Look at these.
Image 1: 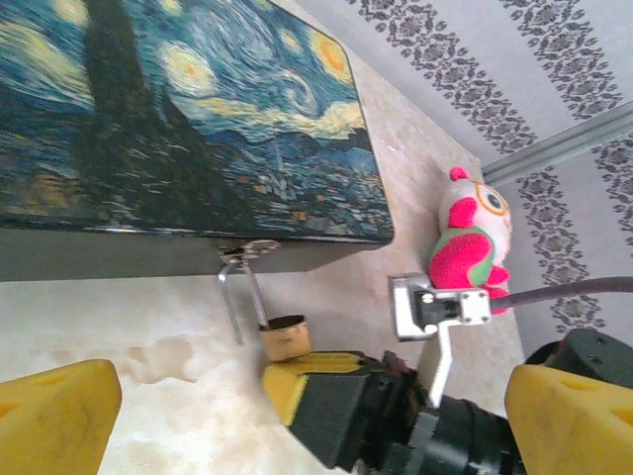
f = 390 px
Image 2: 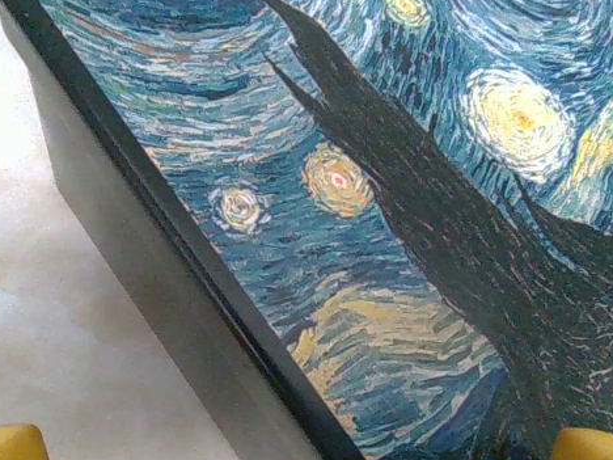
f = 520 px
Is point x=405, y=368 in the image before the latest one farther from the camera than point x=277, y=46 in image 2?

Yes

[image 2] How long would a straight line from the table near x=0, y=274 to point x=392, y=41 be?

13.2 centimeters

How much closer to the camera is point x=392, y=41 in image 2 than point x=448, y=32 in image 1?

40.8 centimeters

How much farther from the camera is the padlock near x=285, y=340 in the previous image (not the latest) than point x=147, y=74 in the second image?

15.0 centimeters

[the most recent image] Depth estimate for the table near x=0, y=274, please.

15.6 centimeters

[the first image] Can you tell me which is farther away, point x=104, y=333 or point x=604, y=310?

Point x=604, y=310

